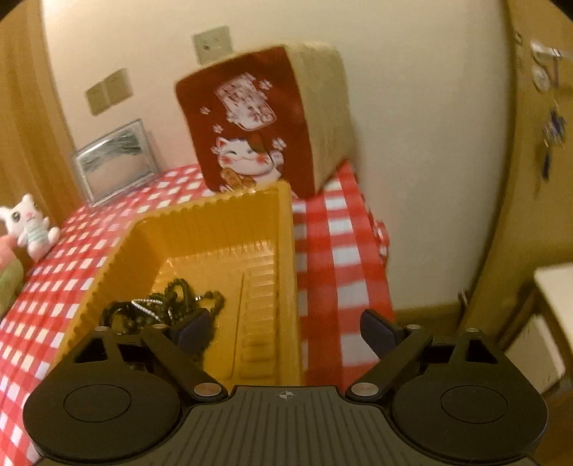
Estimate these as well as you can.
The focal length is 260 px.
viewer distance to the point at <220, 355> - 20.1cm
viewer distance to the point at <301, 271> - 26.2cm
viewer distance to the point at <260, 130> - 33.6cm
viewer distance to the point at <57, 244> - 47.5cm
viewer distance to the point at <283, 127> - 31.4cm
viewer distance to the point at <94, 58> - 43.8cm
